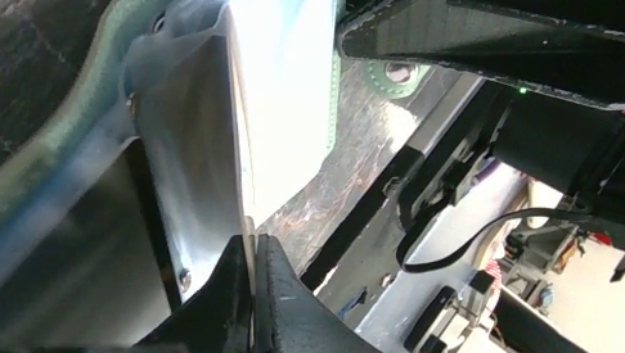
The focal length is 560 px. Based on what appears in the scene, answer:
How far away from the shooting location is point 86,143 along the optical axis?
0.115m

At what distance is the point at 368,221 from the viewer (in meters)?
0.302

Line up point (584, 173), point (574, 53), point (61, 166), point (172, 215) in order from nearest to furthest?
point (61, 166), point (172, 215), point (574, 53), point (584, 173)

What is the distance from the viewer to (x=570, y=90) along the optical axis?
15.4cm

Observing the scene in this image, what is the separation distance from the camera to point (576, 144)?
322 mm

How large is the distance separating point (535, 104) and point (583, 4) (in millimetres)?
206

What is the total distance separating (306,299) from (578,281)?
4919 millimetres

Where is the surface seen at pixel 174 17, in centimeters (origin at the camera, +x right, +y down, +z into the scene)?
(-2.8, -3.3, 11.2)

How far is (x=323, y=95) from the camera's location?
6.84 inches

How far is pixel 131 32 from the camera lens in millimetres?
109

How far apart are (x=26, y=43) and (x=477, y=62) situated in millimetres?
118

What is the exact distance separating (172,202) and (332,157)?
0.319ft

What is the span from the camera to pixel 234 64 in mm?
114

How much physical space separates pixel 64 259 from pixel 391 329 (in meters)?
0.413

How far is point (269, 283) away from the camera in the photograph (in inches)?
4.07

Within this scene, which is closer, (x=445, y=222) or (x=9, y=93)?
(x=9, y=93)

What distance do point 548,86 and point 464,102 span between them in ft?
0.564

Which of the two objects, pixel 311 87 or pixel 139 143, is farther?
pixel 311 87

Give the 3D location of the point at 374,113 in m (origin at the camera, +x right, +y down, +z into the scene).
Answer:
(0.025, -0.026, 0.232)

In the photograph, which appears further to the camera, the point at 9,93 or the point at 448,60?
the point at 448,60

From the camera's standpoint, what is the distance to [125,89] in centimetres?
11.4

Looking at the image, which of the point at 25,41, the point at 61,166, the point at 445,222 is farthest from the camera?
the point at 445,222

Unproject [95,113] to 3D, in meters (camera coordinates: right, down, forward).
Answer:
(-0.045, -0.013, 0.113)
